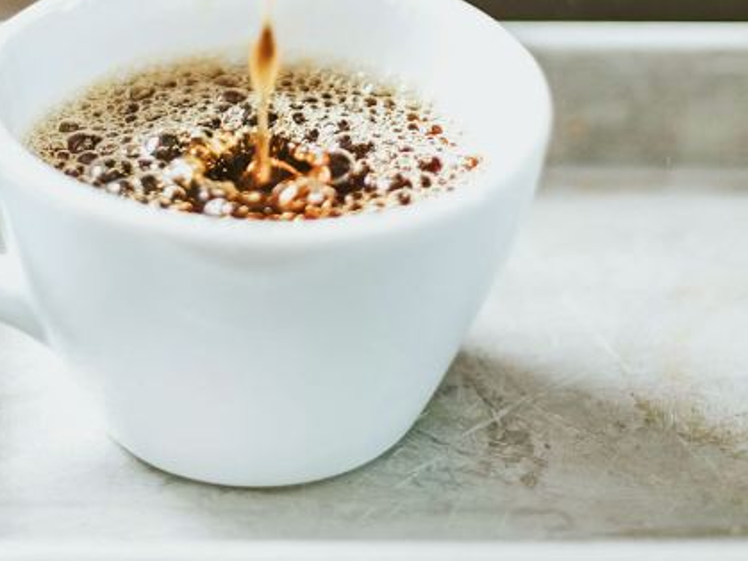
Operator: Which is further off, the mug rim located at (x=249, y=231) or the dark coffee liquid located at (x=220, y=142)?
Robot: The dark coffee liquid
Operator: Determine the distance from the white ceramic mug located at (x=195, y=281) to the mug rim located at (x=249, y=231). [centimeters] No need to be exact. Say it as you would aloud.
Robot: One centimetre
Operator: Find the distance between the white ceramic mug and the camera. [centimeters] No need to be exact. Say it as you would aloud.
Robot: Thirty-four centimetres
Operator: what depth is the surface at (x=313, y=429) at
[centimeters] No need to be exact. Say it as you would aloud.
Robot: Thirty-six centimetres
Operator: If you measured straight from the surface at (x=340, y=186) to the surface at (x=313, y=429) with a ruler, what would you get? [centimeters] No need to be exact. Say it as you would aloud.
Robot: Five centimetres
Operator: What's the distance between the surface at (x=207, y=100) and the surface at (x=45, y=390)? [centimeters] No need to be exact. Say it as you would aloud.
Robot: Six centimetres
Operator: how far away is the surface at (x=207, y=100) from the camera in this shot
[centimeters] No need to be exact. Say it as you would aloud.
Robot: Forty-one centimetres
